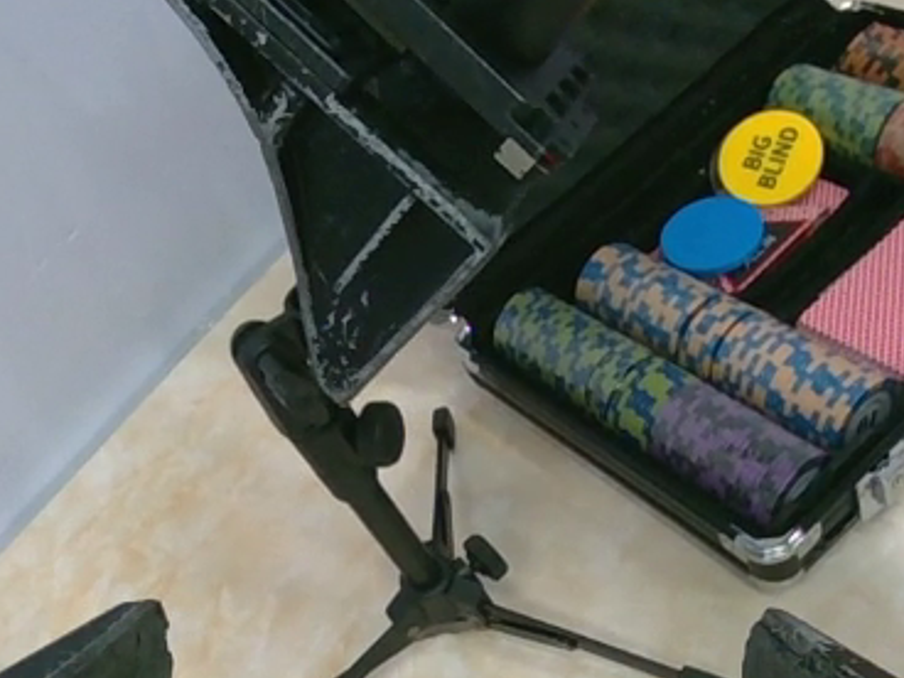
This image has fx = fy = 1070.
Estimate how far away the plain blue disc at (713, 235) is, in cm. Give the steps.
True size ≈ 4.9 cm
Edges: (663, 242), (765, 228)
Size in the image = √((765 - 663)² + (242 - 228)²) = 103 px
Distance from the camera = focal length · true size / size in the image = 1070 · 4.9 / 103 = 50.9 cm
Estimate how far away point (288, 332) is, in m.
0.320
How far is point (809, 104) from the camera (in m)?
0.525
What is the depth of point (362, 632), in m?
0.491
